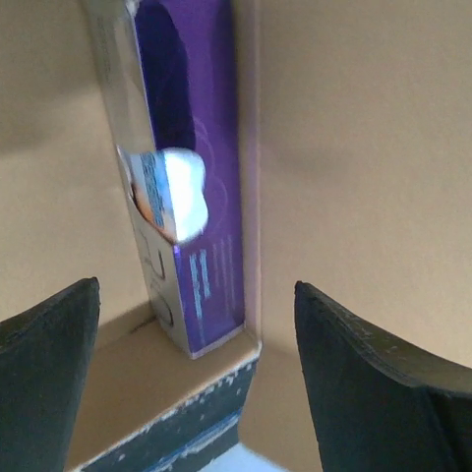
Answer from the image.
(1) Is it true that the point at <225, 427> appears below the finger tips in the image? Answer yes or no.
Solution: yes
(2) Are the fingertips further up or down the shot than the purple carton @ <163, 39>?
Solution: down
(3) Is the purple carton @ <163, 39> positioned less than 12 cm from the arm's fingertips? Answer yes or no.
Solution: yes
